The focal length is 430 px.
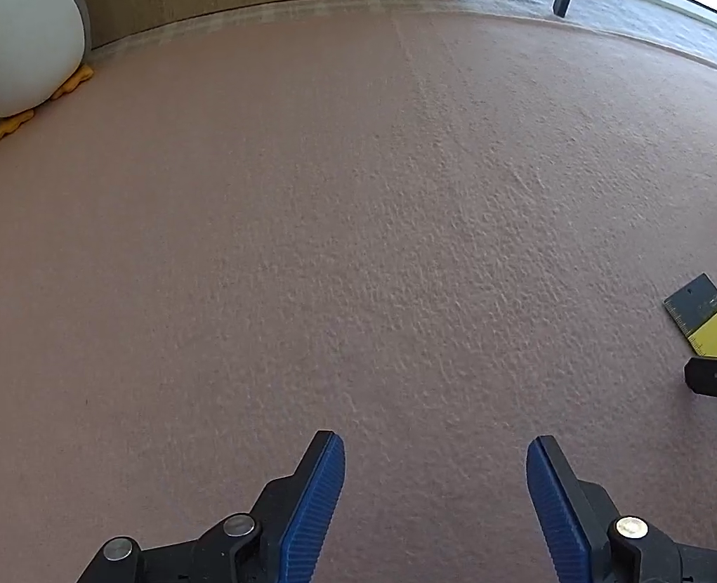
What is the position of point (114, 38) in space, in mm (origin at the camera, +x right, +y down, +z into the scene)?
(-258, -253, 329)

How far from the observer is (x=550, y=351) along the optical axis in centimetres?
18.7

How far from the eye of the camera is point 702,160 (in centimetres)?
25.6

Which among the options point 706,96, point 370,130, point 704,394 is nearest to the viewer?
point 704,394

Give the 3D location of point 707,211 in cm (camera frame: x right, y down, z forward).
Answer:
(24.5, -6.4, 23.1)

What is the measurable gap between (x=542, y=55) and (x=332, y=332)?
0.30 meters

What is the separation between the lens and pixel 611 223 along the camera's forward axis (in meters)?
0.22

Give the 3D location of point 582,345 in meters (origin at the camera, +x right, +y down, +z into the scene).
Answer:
(0.108, 0.025, 0.188)

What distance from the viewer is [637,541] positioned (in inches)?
2.27

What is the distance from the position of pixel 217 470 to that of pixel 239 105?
22.5 cm

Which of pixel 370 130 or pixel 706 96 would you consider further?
pixel 706 96

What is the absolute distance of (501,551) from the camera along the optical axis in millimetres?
146

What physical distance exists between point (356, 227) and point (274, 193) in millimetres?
51

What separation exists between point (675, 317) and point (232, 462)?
0.24m

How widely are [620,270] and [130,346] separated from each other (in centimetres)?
26.1

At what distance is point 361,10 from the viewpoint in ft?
1.09

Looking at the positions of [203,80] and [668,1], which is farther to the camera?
[668,1]

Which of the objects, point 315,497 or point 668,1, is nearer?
point 315,497

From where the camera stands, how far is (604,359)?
0.18 m

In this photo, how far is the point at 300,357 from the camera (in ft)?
0.62

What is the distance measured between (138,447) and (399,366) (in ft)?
0.42

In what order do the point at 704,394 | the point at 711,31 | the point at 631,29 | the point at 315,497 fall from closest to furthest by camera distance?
the point at 315,497
the point at 704,394
the point at 631,29
the point at 711,31

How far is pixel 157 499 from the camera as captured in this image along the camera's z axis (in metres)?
0.16
